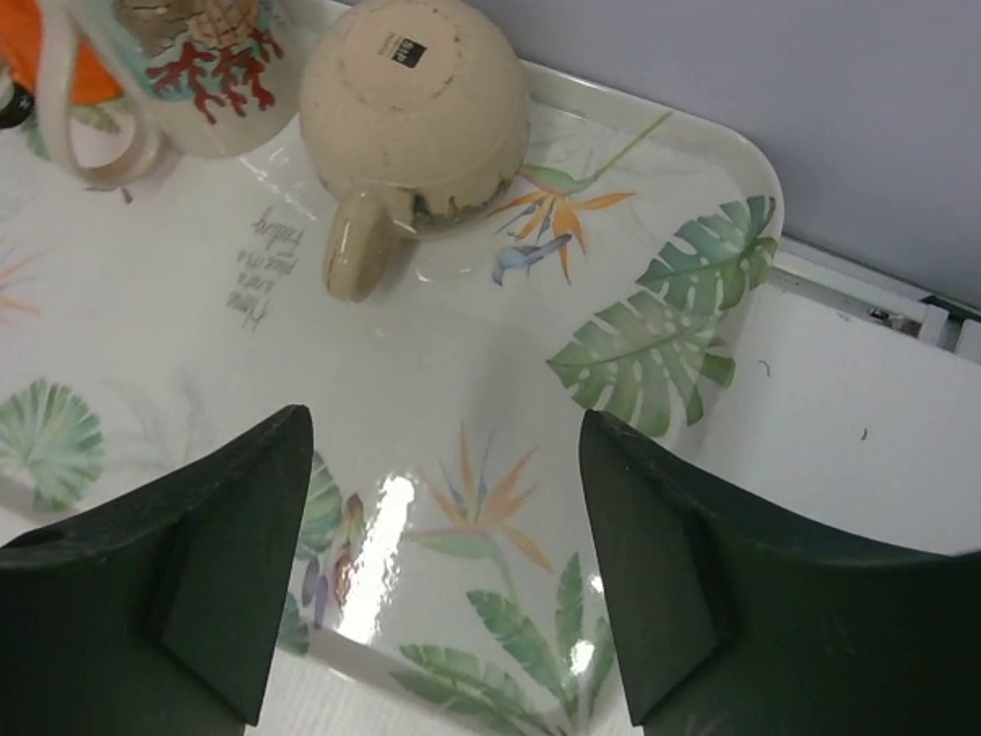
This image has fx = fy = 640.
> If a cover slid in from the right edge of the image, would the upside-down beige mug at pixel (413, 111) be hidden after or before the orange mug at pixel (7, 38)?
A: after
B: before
B
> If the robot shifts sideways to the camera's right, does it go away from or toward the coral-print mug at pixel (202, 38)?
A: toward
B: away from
B
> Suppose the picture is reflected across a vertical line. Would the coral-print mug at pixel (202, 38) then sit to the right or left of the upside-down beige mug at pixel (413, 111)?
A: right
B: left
A
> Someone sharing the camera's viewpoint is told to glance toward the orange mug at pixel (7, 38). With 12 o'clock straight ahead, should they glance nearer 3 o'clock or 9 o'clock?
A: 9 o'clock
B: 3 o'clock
A
